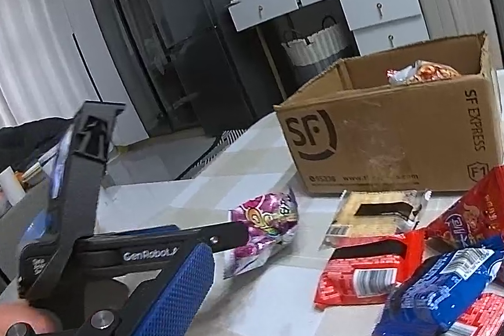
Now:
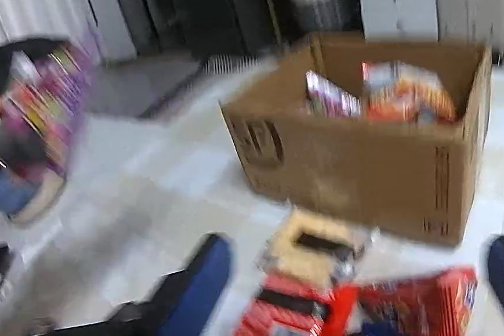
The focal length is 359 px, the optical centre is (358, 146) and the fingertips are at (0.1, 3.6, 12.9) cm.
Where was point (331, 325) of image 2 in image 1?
[408, 261]
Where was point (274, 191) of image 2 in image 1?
[329, 184]
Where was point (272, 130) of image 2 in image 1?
[325, 117]
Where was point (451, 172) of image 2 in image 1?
[481, 112]
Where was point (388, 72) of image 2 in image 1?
[411, 69]
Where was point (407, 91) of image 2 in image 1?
[430, 73]
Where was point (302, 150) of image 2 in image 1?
[352, 129]
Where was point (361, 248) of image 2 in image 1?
[419, 207]
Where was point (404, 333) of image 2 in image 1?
[476, 240]
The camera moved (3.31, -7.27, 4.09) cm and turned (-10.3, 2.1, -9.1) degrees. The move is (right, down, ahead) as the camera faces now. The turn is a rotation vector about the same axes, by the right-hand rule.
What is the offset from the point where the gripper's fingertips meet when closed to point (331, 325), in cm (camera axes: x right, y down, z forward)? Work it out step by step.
Same point in image 1: (408, 261)
Lens distortion: too large to triangulate
Depth by eye ≈ 20.2 cm
Right of the camera ≈ -1.7 cm
Down from the camera ≈ 11.1 cm
From the fingertips = (right, down, depth) − fingertips = (-1.7, 11.1, 20.2) − (0.1, 3.6, 12.9) = (-1.8, 7.5, 7.3) cm
If I closed now, would that point be between the fingertips? no
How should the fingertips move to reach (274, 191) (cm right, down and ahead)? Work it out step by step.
Same point in image 1: (329, 184)
Lens distortion: small
With the camera's turn undone = (329, 184) rotated by (10.3, -2.1, 9.1) degrees = (315, 113)
Parallax in y = 113 − 191 = -78 px
Pixels from centre = 113 − 146 = -33 px
Depth = (focal length × move down − pixels from centre × move ahead) / parallax = (359 × (-7.27) − (-33) × 4.09) / (-78) = (-2609.93 − (-134.97)) / (-78) = -2474.96 / (-78) = 31.7 cm
Right of the camera ≈ -7.6 cm
Down from the camera ≈ 4.1 cm
From the fingertips = (right, down, depth) − fingertips = (-7.6, 4.1, 31.7) − (0.1, 3.6, 12.9) = (-7.7, 0.5, 18.8) cm
If I closed now, would that point be between the fingertips? no
